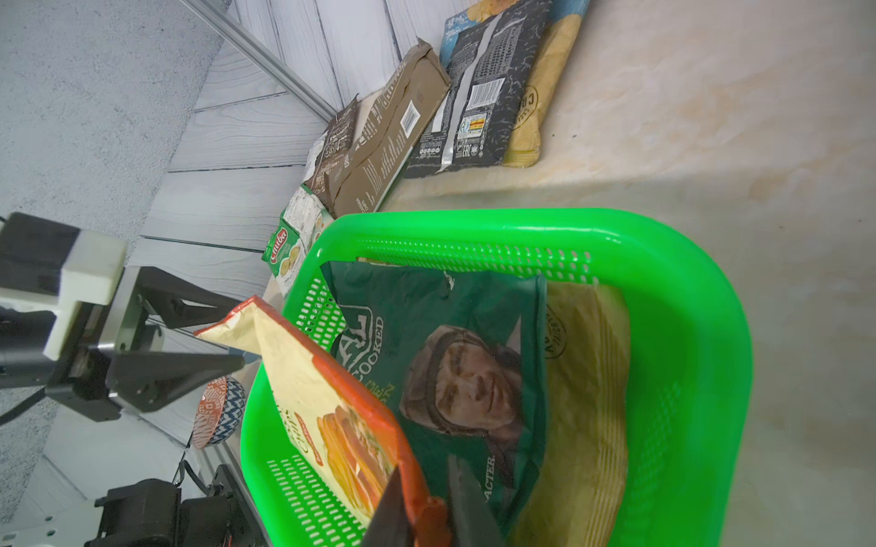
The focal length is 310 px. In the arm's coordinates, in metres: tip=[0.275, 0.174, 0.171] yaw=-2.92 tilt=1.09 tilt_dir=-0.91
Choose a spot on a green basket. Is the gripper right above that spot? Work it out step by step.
Green basket: at (689, 388)
Spot straight below the gripper: (576, 462)
Error right in the picture ≈ 0.068 m
Error up in the picture ≈ 0.025 m
Picture right, in the arm's axes = (cos(yaw), sin(yaw)) = (cos(-2.92), sin(-2.92)) = (-0.976, -0.220)
Picture up, in the arm's axes = (-sin(yaw), cos(yaw)) = (0.220, -0.976)
Move = error right · picture right + error up · picture up = 0.068 · (-0.976, -0.220) + 0.025 · (0.220, -0.976) = (-0.061, -0.039) m
Goal = tip + move = (0.275, 0.174) + (-0.061, -0.039) = (0.214, 0.135) m
Length of the move = √((-0.061)² + (-0.039)²) = 0.072 m
Lined up (within 0.02 m)? 0.072 ≥ 0.02, so no
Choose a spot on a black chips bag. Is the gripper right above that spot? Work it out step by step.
Black chips bag: at (466, 135)
Spot straight below the gripper: (576, 462)
Error right in the picture ≈ -0.050 m
Error up in the picture ≈ 0.293 m
Picture right, in the arm's axes = (cos(yaw), sin(yaw)) = (cos(-2.92), sin(-2.92)) = (-0.976, -0.220)
Picture up, in the arm's axes = (-sin(yaw), cos(yaw)) = (0.220, -0.976)
Move = error right · picture right + error up · picture up = -0.050 · (-0.976, -0.220) + 0.293 · (0.220, -0.976) = (0.113, -0.275) m
Goal = tip + move = (0.275, 0.174) + (0.113, -0.275) = (0.388, -0.101) m
Length of the move = √(0.113² + (-0.275)²) = 0.297 m
Lined up (within 0.02 m)? 0.297 ≥ 0.02, so no
